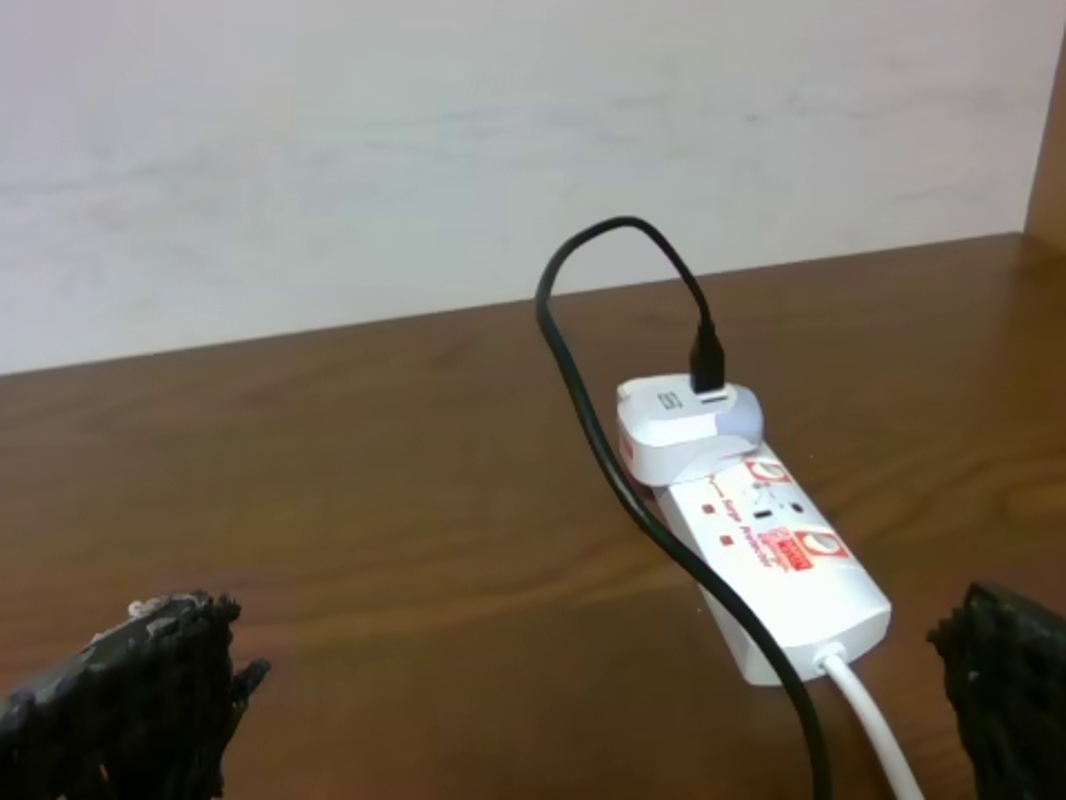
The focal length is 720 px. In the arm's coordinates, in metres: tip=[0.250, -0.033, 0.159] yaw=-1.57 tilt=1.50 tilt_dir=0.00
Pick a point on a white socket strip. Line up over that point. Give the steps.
White socket strip: at (780, 545)
Spot straight below the gripper: below the picture
Gap right in the picture ≈ 0.077 m
Gap up in the picture ≈ 0.176 m
Picture right, in the arm's axes = (cos(yaw), sin(yaw)) = (cos(-1.57), sin(-1.57)) = (0.001, -1.000)
Picture up, in the arm's axes = (-sin(yaw), cos(yaw)) = (1.000, 0.001)
Move = gap right × picture right + gap up × picture up = 0.077 × (0.001, -1.000) + 0.176 × (1.000, 0.001) = (0.176, -0.077) m
Target = tip + move = (0.250, -0.033) + (0.176, -0.077) = (0.426, -0.110) m
Length of the move = √(0.176² + (-0.077)²) = 0.192 m
Lined up before moving (within 0.02 m)? 0.192 ≥ 0.02, so no
